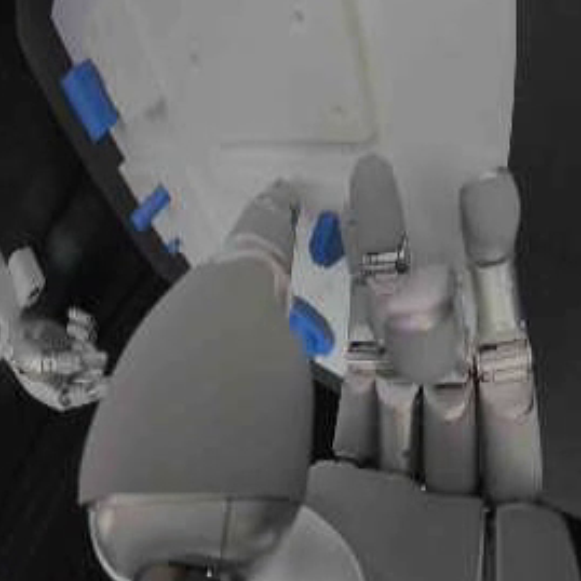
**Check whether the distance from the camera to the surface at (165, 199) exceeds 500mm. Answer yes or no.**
no

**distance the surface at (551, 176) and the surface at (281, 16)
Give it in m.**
about 0.106m

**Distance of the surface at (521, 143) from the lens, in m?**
about 0.074m

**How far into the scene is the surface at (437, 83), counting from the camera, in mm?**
about 80mm

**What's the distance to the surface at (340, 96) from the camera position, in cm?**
about 9.8cm

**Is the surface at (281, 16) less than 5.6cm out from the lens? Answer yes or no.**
no

